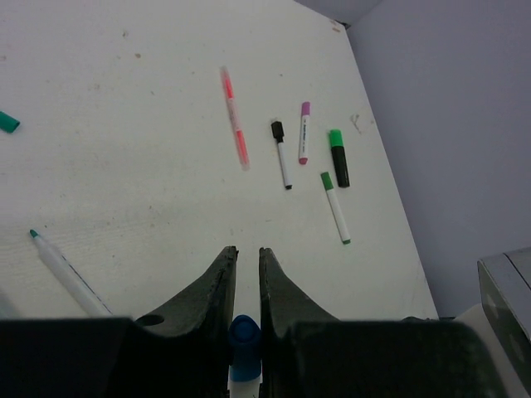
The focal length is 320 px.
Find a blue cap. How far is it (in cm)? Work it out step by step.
Location: (244, 331)
Opposite edges: (244, 315), (244, 381)
Apparent span = 381 − 315 = 66 px
Physical span ≈ 2.3 cm
Distance from the camera = focal length × physical span / apparent span = 320 × 2.3 / 66 = 11.2 cm
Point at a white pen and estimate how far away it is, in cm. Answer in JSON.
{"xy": [65, 273], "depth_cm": 26.0}
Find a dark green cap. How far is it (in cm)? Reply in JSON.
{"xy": [336, 140], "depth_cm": 57.6}
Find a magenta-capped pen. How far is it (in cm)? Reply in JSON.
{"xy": [304, 115], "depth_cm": 54.5}
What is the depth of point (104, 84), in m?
0.336
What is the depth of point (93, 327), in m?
0.034
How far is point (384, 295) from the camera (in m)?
0.563
